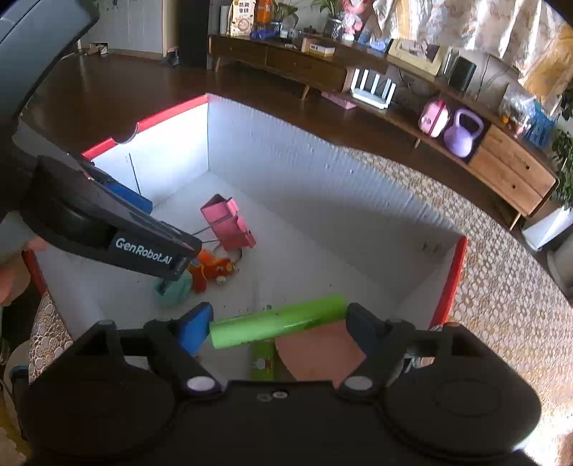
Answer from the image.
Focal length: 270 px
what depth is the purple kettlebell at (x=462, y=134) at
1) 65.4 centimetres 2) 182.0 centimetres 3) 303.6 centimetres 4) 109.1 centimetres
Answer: 4) 109.1 centimetres
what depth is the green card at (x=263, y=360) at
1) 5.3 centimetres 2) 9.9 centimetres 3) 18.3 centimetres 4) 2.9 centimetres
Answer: 3) 18.3 centimetres
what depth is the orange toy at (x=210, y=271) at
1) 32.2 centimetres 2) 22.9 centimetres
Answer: 2) 22.9 centimetres
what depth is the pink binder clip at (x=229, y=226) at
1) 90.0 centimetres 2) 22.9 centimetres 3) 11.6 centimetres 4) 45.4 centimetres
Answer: 2) 22.9 centimetres
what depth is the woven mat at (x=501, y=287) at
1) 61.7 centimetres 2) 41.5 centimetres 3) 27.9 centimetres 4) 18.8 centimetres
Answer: 3) 27.9 centimetres
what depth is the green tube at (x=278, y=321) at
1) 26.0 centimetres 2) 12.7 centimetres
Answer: 2) 12.7 centimetres
